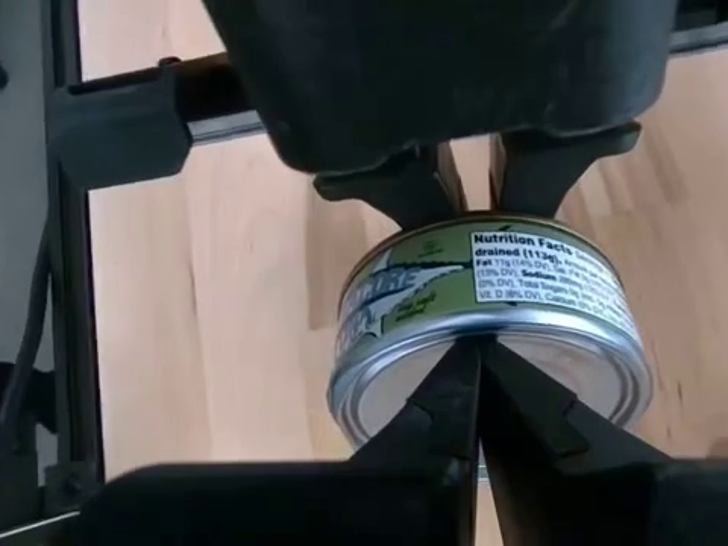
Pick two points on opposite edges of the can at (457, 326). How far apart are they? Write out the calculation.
Actual size: about 7.2 cm
Edge pixels: (336, 336), (630, 313)
Size in the image = sqrt((630 - 336)^2 + (336 - 313)^2) = 295 px
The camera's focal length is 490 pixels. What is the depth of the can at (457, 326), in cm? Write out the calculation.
Distance from the camera = focal length * actual size / size in the image = 490 * 7.2 / 295 = 12.0 cm
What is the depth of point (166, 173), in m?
0.110
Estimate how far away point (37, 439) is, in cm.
20.2
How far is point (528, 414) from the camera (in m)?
0.071
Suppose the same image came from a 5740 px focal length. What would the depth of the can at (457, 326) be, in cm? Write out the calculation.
Distance from the camera = focal length * actual size / size in the image = 5740 * 7.2 / 295 = 140.1 cm
